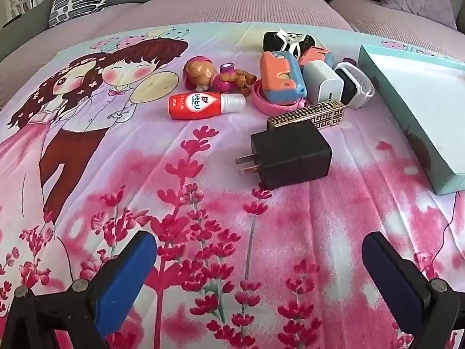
Putting the doll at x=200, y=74 and the black plug charger at x=288, y=154 in a lunchbox without changing their sideways order in the image, on which side does the black plug charger at x=288, y=154 end up: left or right?
right
If things can only be pushed rightward in the camera's view, which of the doll or the white charger at x=323, y=83 should be pushed to widen the gap between them?
the white charger
If you index the photo as a matrix with rows counted from the top, does the white charger at x=323, y=83 sit in a later row than the black plug charger at x=288, y=154?
no
